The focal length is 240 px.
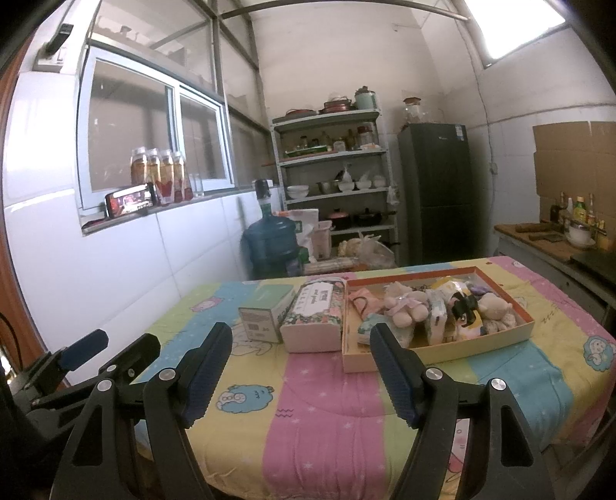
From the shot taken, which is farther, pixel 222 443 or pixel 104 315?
pixel 104 315

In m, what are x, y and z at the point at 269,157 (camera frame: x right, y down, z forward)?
(-0.343, -1.098, 2.267)

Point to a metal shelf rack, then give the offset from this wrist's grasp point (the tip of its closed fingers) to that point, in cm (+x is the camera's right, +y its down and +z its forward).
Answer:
[334,165], offset (30.8, -100.0, 206.1)

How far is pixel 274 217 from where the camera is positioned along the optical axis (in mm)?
1182

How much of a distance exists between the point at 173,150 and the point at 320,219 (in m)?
1.613

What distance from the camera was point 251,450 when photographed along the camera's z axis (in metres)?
0.187

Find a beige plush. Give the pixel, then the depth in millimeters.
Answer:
(494, 304), 251 millimeters

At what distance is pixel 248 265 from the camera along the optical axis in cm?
119.9

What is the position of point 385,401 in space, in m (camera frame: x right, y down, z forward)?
(0.092, 0.154, 0.222)

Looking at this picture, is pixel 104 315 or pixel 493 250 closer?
pixel 104 315

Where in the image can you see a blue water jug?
[269,238]

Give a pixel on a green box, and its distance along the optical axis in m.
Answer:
[265,313], 0.354 m

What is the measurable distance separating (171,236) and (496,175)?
223.7 cm

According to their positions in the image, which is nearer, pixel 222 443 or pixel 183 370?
pixel 183 370

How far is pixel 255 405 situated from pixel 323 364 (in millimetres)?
110

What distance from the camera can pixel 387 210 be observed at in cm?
214.3

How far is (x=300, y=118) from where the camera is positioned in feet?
5.931

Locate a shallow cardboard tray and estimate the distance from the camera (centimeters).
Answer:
(477,348), 23.5 centimeters

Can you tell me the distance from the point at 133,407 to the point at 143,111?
3.102 ft

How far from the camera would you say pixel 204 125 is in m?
1.034

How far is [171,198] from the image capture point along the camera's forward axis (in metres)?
0.633

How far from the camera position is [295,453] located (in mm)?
181

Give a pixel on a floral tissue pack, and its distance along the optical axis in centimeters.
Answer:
(315, 317), 32.1 centimeters
